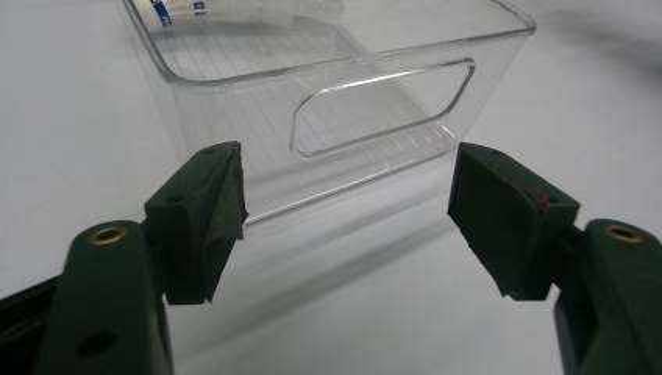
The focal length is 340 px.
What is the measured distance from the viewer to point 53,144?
16.7cm

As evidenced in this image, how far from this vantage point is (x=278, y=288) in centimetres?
14.1

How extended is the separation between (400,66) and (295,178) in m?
0.081

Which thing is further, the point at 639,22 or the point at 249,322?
the point at 639,22

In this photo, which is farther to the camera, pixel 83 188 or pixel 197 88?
pixel 83 188

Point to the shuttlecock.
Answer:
[234, 7]

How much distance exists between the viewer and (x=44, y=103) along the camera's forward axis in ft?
0.598

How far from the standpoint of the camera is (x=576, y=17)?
40.3 centimetres

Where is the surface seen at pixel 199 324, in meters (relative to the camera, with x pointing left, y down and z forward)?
(0.050, 0.051, 0.128)

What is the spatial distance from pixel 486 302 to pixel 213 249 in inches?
4.95

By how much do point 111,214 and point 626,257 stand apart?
0.176 meters

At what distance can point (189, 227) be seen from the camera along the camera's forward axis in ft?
0.238

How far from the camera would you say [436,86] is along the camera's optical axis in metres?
0.253

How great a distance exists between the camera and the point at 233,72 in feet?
0.735

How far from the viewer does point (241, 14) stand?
271 millimetres

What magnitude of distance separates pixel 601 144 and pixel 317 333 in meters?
0.246

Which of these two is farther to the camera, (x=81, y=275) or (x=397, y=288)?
(x=397, y=288)

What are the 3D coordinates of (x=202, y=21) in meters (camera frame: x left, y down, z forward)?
(0.099, -0.128, 0.258)
